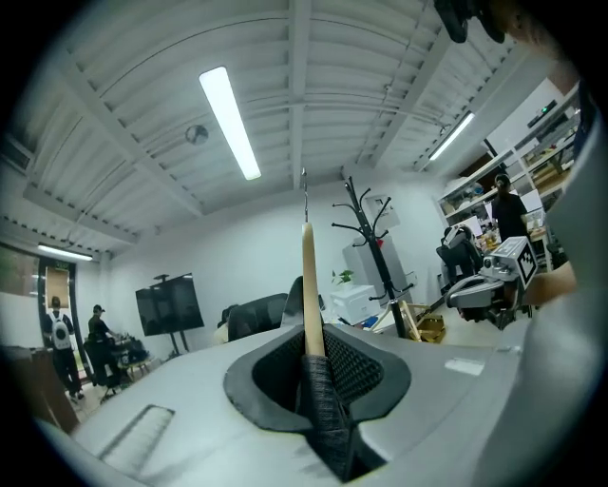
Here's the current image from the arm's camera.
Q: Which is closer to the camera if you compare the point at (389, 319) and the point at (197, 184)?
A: point at (389, 319)
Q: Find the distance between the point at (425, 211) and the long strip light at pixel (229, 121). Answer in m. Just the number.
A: 3.17
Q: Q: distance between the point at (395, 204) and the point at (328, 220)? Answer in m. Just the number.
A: 1.20
